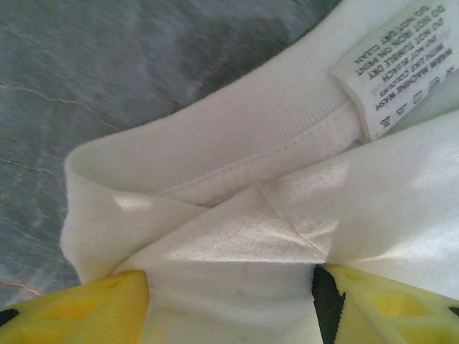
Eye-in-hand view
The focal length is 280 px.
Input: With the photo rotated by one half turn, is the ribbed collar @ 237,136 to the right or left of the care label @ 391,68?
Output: right
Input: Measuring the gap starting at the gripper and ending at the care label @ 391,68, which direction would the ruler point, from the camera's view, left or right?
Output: right
